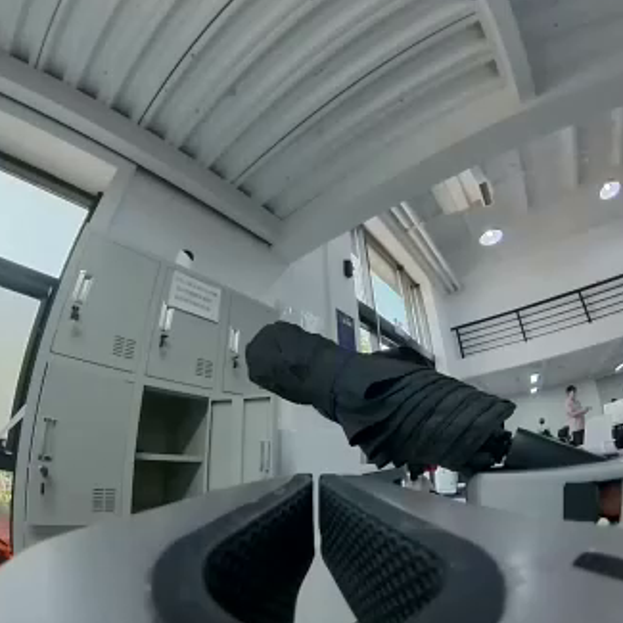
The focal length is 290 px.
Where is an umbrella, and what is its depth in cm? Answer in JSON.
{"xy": [380, 401], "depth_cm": 19.6}
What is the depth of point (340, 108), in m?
1.388
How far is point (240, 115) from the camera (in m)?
1.404
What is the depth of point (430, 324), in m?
5.702
